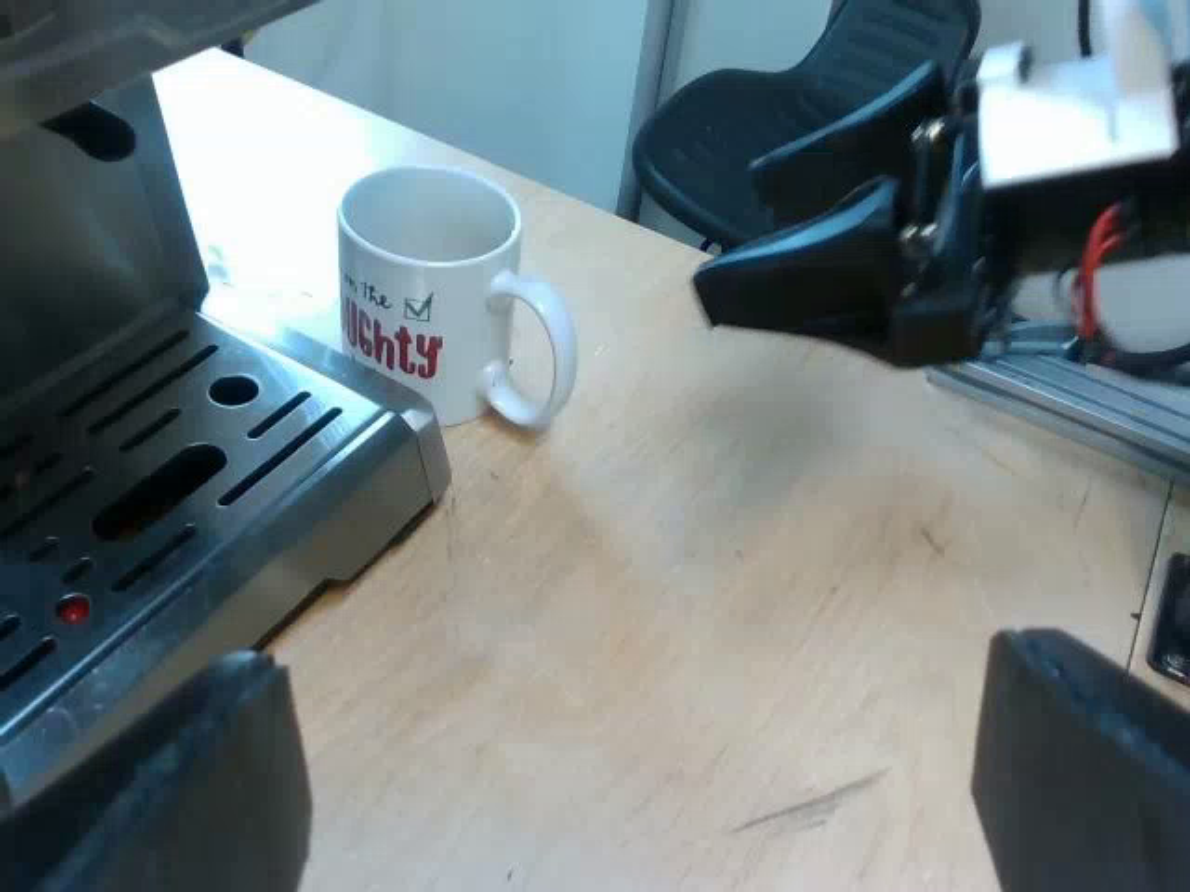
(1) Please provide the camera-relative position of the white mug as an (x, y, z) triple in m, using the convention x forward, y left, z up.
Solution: (0.471, 0.074, 0.080)
